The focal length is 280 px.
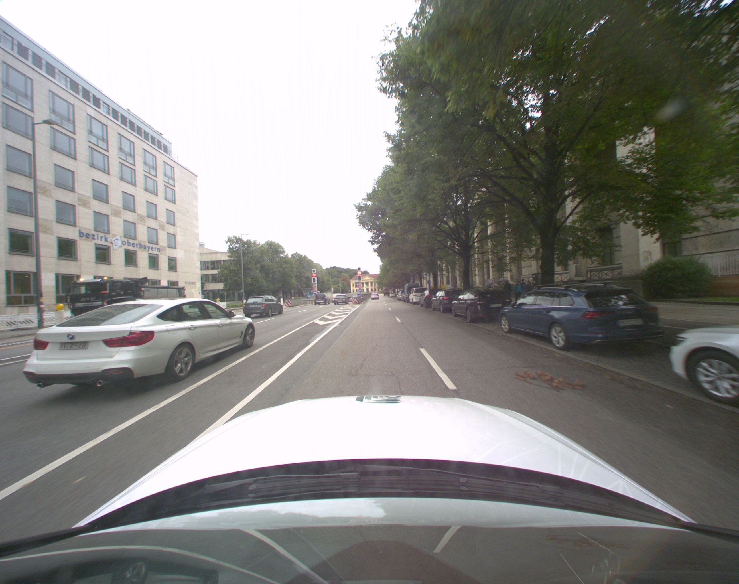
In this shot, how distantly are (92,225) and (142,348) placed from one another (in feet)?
106

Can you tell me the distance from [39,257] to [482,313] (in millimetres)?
29480

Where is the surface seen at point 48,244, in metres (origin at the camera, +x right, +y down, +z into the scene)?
(-26.33, -3.65, 22.29)

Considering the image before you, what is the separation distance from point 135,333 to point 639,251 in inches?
877

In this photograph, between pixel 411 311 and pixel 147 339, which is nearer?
pixel 147 339

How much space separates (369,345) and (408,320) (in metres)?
6.88

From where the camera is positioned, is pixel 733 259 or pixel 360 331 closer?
pixel 360 331

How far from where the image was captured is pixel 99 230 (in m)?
26.6

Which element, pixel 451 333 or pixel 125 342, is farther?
pixel 451 333

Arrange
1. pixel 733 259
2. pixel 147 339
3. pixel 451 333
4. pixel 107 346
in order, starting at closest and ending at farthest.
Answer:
pixel 107 346 → pixel 147 339 → pixel 451 333 → pixel 733 259

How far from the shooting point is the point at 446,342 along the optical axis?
822cm

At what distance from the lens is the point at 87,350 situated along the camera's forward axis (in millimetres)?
3554

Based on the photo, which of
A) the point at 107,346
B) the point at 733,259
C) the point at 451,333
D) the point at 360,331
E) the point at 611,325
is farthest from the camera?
the point at 733,259

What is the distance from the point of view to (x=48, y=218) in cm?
2239

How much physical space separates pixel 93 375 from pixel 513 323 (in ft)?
31.1

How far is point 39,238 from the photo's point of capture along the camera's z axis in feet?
71.3

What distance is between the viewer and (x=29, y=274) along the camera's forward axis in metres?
21.0

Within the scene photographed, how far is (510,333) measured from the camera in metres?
9.15

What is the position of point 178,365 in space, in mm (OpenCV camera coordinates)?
(-3528, 1329, 4968)

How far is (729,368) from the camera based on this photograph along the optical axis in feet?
10.8

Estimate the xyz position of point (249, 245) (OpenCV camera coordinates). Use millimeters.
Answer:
(-29926, -10471, 66159)

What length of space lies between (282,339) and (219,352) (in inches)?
117

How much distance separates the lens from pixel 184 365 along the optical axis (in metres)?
5.11
